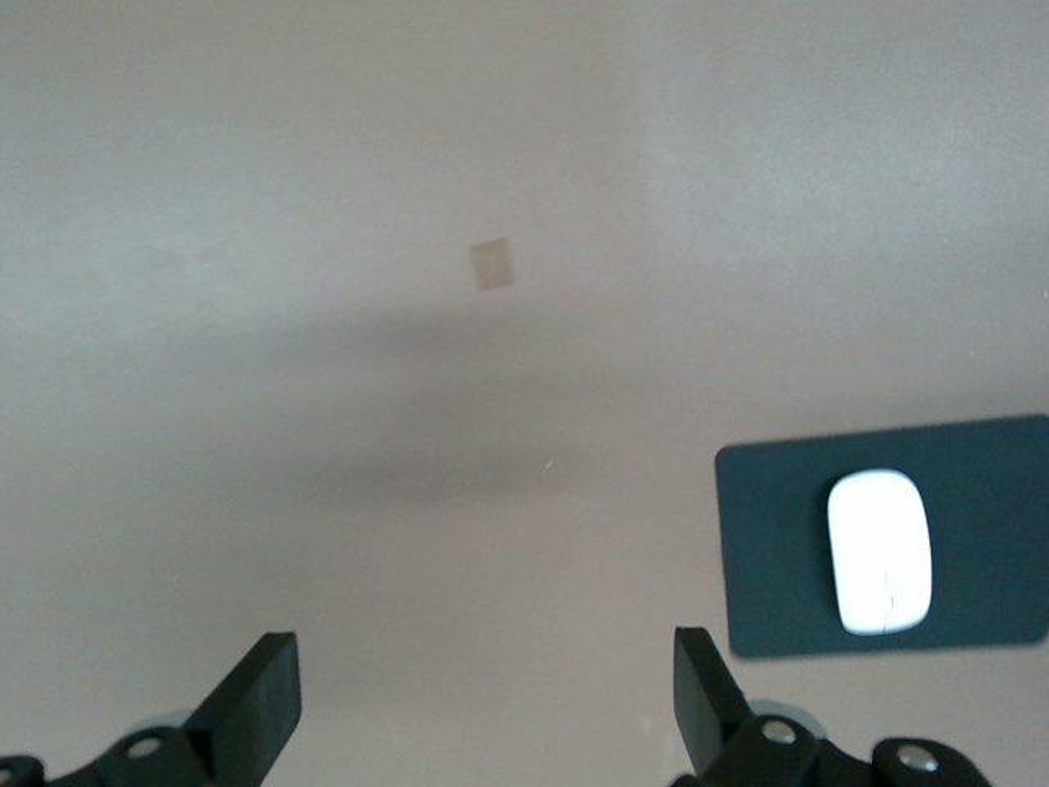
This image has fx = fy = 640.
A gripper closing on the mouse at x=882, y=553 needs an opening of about 6.1 cm.
